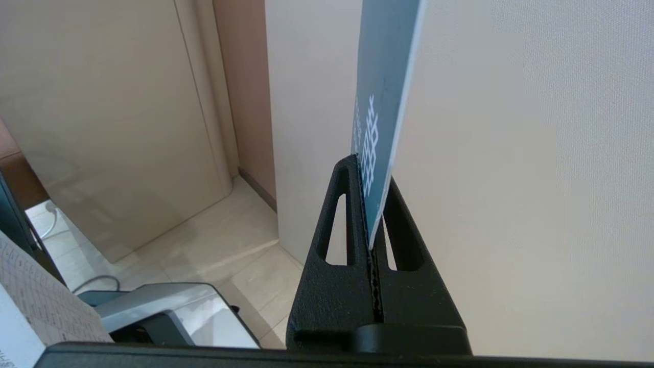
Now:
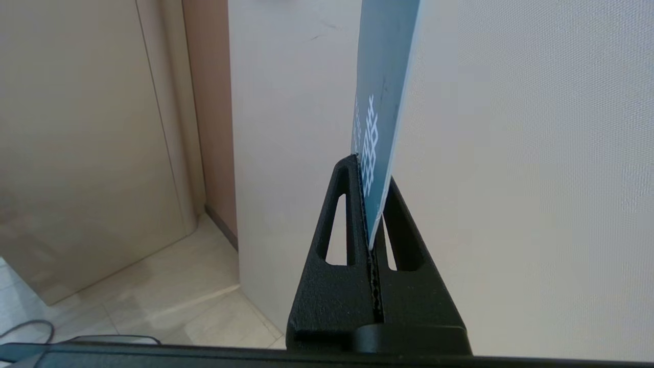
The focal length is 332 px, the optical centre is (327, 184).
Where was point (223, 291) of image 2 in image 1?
[264, 245]
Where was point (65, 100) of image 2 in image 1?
[108, 69]
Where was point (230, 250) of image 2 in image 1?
[266, 209]
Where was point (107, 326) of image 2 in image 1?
[163, 280]
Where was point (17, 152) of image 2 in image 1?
[73, 121]
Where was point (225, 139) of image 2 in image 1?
[257, 100]
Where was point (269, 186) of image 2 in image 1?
[307, 138]
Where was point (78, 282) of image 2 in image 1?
[134, 242]
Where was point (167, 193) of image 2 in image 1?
[205, 156]
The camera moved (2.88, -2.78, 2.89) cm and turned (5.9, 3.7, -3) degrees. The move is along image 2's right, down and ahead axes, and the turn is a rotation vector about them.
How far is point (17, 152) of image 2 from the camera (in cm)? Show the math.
In image 1: (73, 121)
Lens distortion: small
With the camera's turn undone = (73, 121) rotated by (-5.9, -3.7, 3) degrees = (45, 139)
Disparity in x = 45 - 17 = 28 px
Pixels from centre = 45 - 327 = -282 px
Depth = (focal length × move right - pixels from centre × move ahead) / disparity = (332 × 2.88 - (-282) × 2.89) / 28 = (956.16 - (-814.98)) / 28 = 1771.14 / 28 = 63.3 cm
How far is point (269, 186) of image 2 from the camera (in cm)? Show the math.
In image 1: (307, 138)
Lens distortion: small
With the camera's turn undone = (307, 138) rotated by (-5.9, -3.7, 3) degrees = (287, 171)
Disparity in x = 287 - 269 = 18 px
Pixels from centre = 287 - 327 = -40 px
Depth = (focal length × move right - pixels from centre × move ahead) / disparity = (332 × 2.88 - (-40) × 2.89) / 18 = (956.16 - (-115.6)) / 18 = 1071.76 / 18 = 59.5 cm
